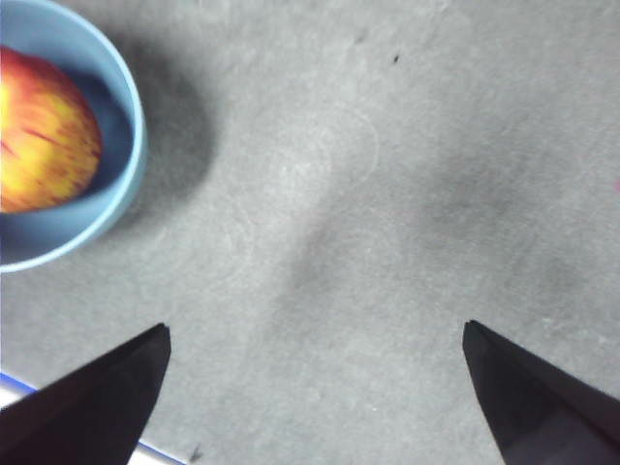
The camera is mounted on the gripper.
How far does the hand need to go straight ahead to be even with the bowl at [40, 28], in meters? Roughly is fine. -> Around 0.13 meters.
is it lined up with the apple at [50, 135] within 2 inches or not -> No.
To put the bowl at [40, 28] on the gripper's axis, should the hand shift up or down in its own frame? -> Up.
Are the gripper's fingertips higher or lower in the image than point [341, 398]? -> Higher.
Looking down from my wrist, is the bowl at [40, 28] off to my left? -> Yes.
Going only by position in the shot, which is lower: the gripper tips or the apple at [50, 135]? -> The gripper tips.
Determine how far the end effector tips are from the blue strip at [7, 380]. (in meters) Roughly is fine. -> Around 0.20 meters.
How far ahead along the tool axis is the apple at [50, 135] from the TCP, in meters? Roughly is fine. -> Around 0.08 meters.
